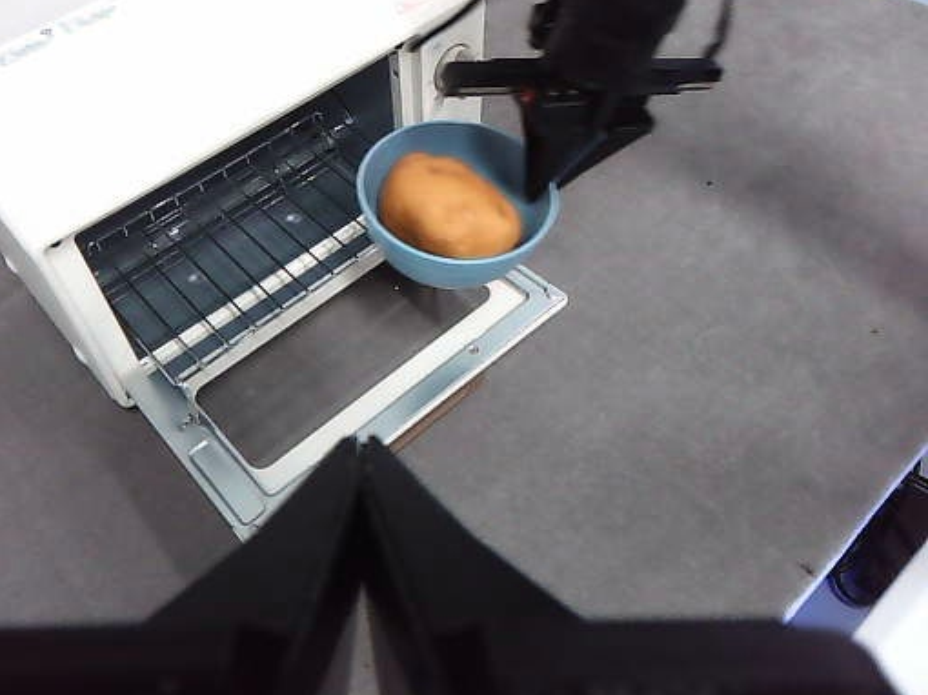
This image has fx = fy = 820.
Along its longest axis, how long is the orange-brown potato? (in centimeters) 9.5 centimetres
